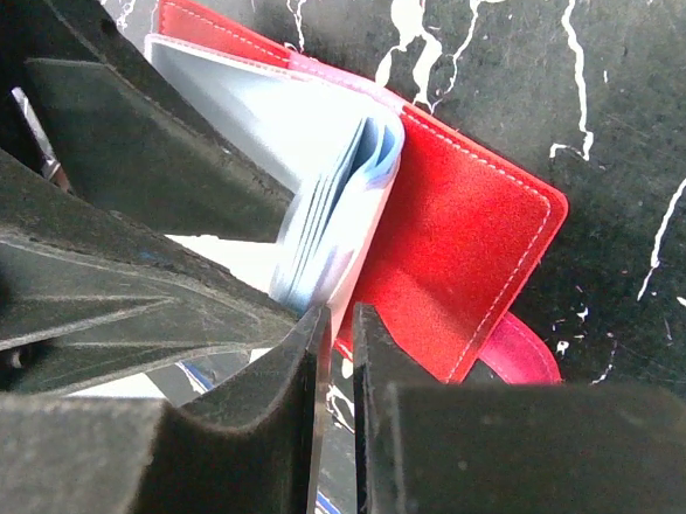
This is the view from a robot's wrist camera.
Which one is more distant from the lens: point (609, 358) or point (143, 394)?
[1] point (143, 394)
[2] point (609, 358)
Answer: [1]
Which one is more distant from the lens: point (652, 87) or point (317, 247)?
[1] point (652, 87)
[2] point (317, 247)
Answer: [2]
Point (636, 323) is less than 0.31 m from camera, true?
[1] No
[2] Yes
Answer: [2]
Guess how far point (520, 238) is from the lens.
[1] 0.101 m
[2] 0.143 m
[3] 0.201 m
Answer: [2]
